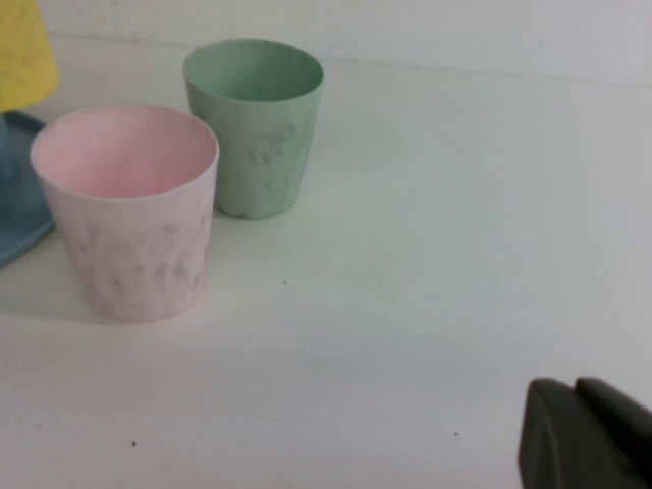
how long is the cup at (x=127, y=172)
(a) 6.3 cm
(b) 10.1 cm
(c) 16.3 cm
(b)
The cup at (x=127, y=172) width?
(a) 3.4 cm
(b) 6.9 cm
(b)
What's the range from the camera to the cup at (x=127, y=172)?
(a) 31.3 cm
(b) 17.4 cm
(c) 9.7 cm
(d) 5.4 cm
(a)
